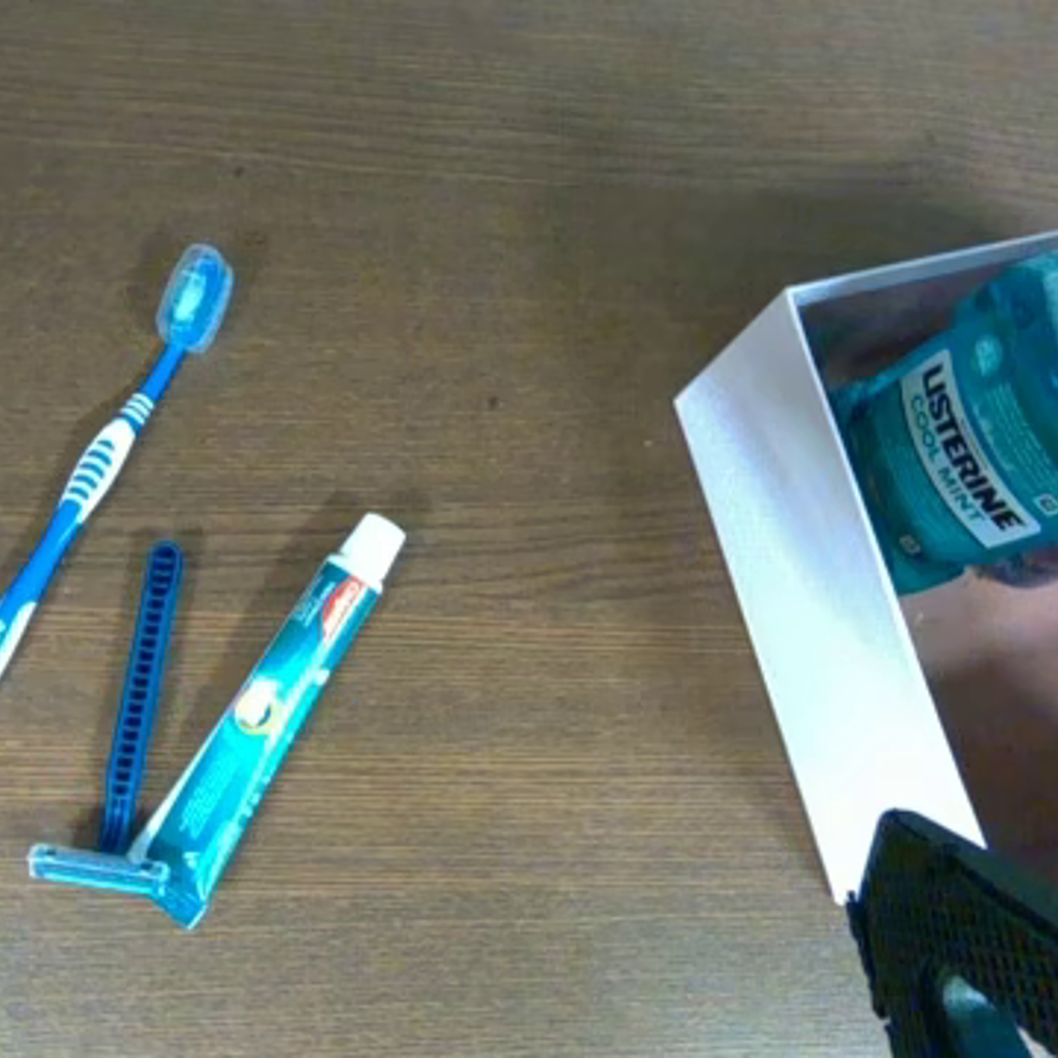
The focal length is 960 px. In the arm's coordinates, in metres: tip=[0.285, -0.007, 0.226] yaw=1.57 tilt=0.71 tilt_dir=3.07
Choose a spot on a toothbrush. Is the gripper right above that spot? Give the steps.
Toothbrush: pixel (201, 289)
Going straight down, the gripper lands at: (357, 800)
Gap right in the image ~ -0.060 m
Gap up in the image ~ 0.175 m
Image right, in the arm's axes = (cos(yaw), sin(yaw)) = (cos(1.57), sin(1.57)) = (0.001, 1.000)
Image up, in the arm's axes = (-sin(yaw), cos(yaw)) = (-1.000, 0.001)
Move = gap right * image right + gap up * image up = -0.060 * (0.001, 1.000) + 0.175 * (-1.000, 0.001) = (-0.175, -0.060) m
Goal = tip + move = (0.285, -0.007) + (-0.175, -0.060) = (0.110, -0.067) m
Distance to move = sqrt((-0.175)**2 + (-0.060)**2) = 0.185 m
Lined up (within 0.02 m)? 0.185 >= 0.02, so no
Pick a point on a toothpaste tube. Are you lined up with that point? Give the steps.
Toothpaste tube: pixel (192, 833)
Going straight down, the gripper lands at: (357, 800)
Gap right in the image ~ -0.053 m
Gap up in the image ~ -0.010 m
Image right, in the arm's axes = (cos(yaw), sin(yaw)) = (cos(1.57), sin(1.57)) = (0.001, 1.000)
Image up, in the arm's axes = (-sin(yaw), cos(yaw)) = (-1.000, 0.001)
Move = gap right * image right + gap up * image up = -0.053 * (0.001, 1.000) + (-0.010) * (-1.000, 0.001) = (0.010, -0.053) m
Goal = tip + move = (0.285, -0.007) + (0.010, -0.053) = (0.295, -0.060) m
Distance to move = sqrt(0.010**2 + (-0.053)**2) = 0.054 m
Lined up (within 0.02 m)? 0.054 >= 0.02, so no
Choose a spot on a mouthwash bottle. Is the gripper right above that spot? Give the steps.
Mouthwash bottle: pixel (1030, 439)
Going straight down, the gripper lands at: (357, 800)
Gap right in the image ~ 0.165 m
Gap up in the image ~ 0.092 m
Image right, in the arm's axes = (cos(yaw), sin(yaw)) = (cos(1.57), sin(1.57)) = (0.001, 1.000)
Image up, in the arm's axes = (-sin(yaw), cos(yaw)) = (-1.000, 0.001)
Move = gap right * image right + gap up * image up = 0.165 * (0.001, 1.000) + 0.092 * (-1.000, 0.001) = (-0.092, 0.165) m
Goal = tip + move = (0.285, -0.007) + (-0.092, 0.165) = (0.193, 0.158) m
Distance to move = sqrt((-0.092)**2 + 0.165**2) = 0.189 m
Lined up (within 0.02 m)? 0.189 >= 0.02, so no
